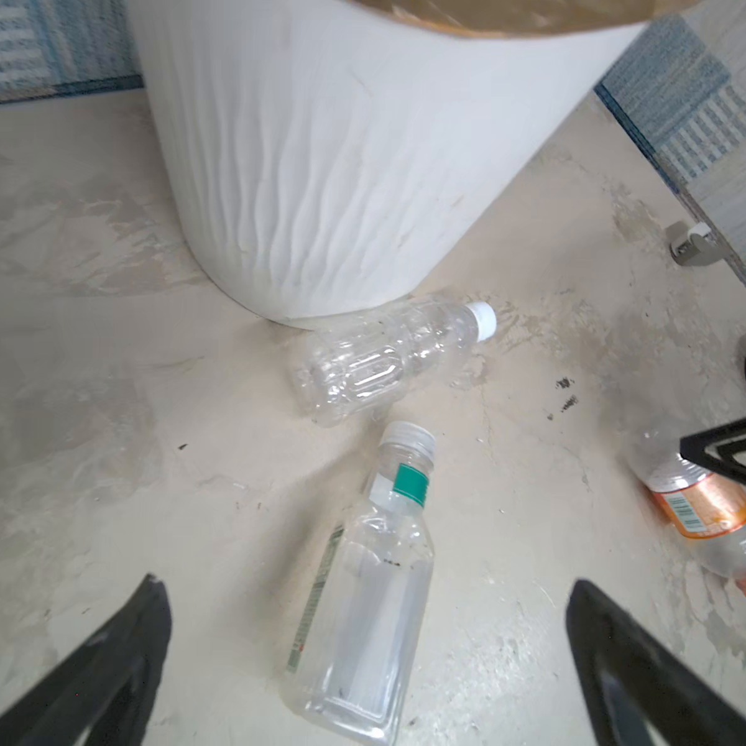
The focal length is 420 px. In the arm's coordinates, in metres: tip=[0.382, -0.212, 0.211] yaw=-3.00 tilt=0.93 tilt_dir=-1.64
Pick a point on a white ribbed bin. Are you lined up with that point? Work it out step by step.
White ribbed bin: pixel (348, 130)
Where the gripper would land if lowered straight down: (280, 580)
Offset right in the picture ≈ -0.006 m (as if seen from straight overhead; perspective puts the point's pixel right of the landing spot)
Offset up in the picture ≈ 0.145 m
Picture right, in the arm's axes = (cos(yaw), sin(yaw)) = (cos(-3.00), sin(-3.00)) = (-0.990, -0.141)
Picture up, in the arm's axes = (-sin(yaw), cos(yaw)) = (0.141, -0.990)
Move = offset right * picture right + offset up * picture up = -0.006 * (-0.990, -0.141) + 0.145 * (0.141, -0.990) = (0.026, -0.143) m
Target = tip + move = (0.382, -0.212) + (0.026, -0.143) = (0.408, -0.355) m
Length of the move = sqrt(0.026^2 + (-0.143)^2) = 0.145 m
Lined up (within 0.02 m)? 0.145 >= 0.02, so no
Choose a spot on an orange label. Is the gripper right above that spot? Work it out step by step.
Orange label: pixel (709, 508)
Where the gripper would land if lowered straight down: (280, 580)
Offset right in the picture ≈ 0.320 m
Offset up in the picture ≈ 0.044 m
Picture right, in the arm's axes = (cos(yaw), sin(yaw)) = (cos(-3.00), sin(-3.00)) = (-0.990, -0.141)
Picture up, in the arm's axes = (-sin(yaw), cos(yaw)) = (0.141, -0.990)
Move = offset right * picture right + offset up * picture up = 0.320 * (-0.990, -0.141) + 0.044 * (0.141, -0.990) = (-0.311, -0.089) m
Target = tip + move = (0.382, -0.212) + (-0.311, -0.089) = (0.071, -0.301) m
Length of the move = sqrt((-0.311)^2 + (-0.089)^2) = 0.323 m
Lined up (within 0.02 m)? 0.323 >= 0.02, so no
